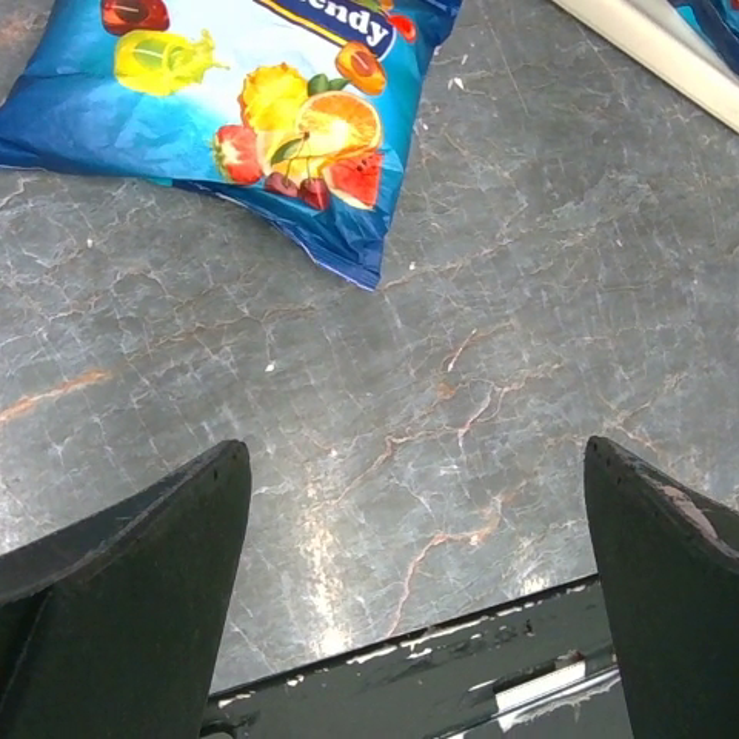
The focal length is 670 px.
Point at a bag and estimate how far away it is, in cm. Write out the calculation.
Position in the image: (237, 100)
Opposite edges: (44, 35), (410, 143)
Apparent size = sqrt((410 - 44)^2 + (143 - 35)^2) = 382 px
Actual size ≈ 17.6 cm
Depth = focal length * actual size / apparent size = 670 * 17.6 / 382 = 30.9 cm
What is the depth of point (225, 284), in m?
0.349
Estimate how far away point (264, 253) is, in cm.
35.9
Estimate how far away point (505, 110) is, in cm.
44.0
